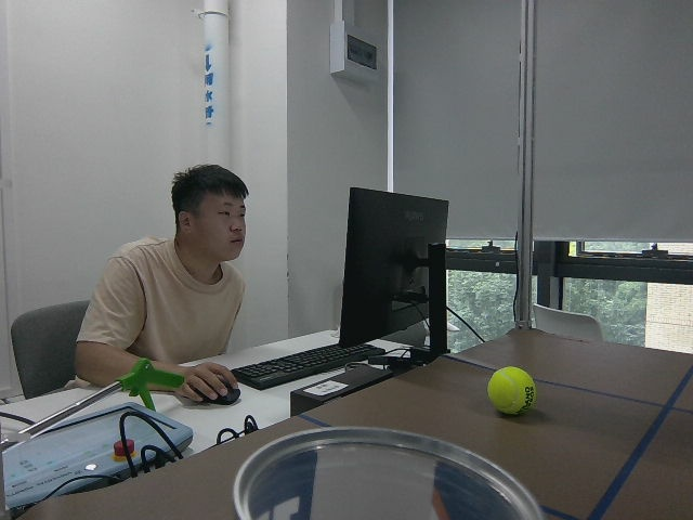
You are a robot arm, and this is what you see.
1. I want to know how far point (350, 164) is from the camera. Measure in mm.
2647 mm
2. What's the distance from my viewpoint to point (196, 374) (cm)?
106.5 cm
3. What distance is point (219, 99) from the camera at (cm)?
243.0 cm
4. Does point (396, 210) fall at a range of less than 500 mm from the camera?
no
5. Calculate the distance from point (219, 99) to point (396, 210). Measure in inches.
65.2 in
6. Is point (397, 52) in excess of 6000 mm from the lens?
no
